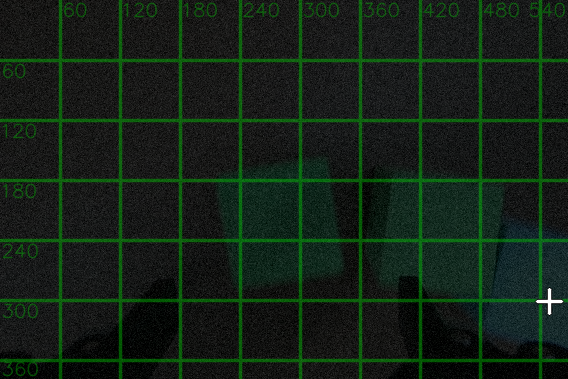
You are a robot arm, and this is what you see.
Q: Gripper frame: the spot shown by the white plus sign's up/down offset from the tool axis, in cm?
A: down 2.8
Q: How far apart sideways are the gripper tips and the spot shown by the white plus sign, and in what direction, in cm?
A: right 13.8
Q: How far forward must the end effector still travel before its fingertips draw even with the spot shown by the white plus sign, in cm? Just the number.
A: 3.2
